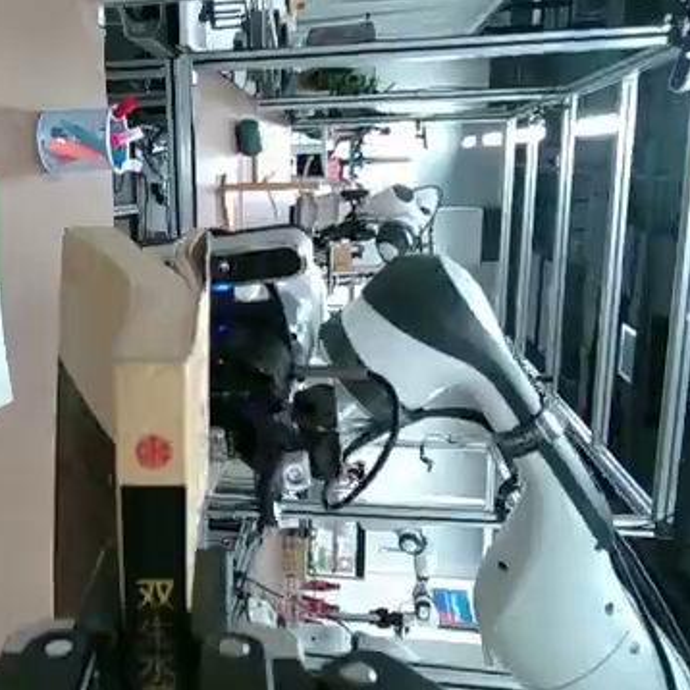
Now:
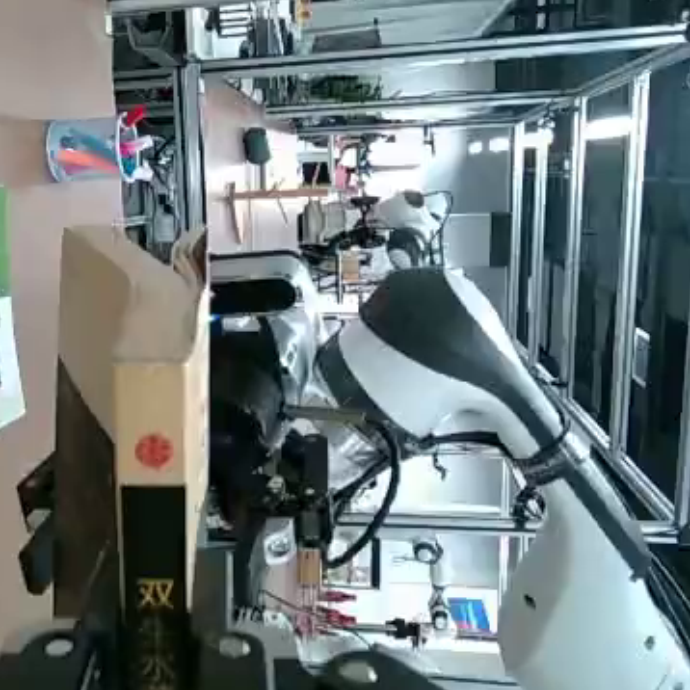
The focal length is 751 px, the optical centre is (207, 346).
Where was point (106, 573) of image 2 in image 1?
on the gripper
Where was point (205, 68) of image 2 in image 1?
[198, 59]
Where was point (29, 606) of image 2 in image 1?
[14, 589]
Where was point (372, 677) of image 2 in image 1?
on the gripper
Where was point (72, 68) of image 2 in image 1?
[64, 58]
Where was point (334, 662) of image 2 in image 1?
on the gripper
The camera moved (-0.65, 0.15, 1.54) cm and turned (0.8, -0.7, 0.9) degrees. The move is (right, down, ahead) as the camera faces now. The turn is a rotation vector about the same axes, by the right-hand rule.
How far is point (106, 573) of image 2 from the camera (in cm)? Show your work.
Match in image 1: it moves with the camera, so can't triangulate
Depth ≈ 13.3 cm
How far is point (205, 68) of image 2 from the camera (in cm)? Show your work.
Match in image 1: (198, 59)
Lens distortion: small
Corrected for the turn = (198, 59) rotated by (-0.8, 0.7, -0.9) degrees = (203, 71)
Shift in y = 71 − 68 = 3 px, too small to triangulate
Depth ≈ 184.0 cm
